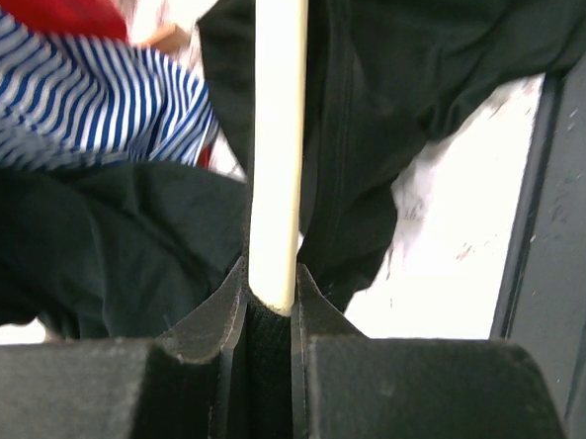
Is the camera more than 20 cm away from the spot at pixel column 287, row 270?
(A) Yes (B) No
(B)
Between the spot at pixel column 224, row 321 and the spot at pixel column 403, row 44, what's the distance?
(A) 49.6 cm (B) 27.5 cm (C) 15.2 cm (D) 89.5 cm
(B)
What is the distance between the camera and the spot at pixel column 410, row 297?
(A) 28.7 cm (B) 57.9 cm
(A)
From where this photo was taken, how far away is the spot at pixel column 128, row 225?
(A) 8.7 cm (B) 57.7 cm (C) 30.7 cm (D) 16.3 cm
(C)
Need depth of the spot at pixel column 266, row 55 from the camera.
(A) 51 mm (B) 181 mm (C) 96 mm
(C)
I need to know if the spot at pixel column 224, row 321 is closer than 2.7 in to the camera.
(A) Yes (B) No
(B)
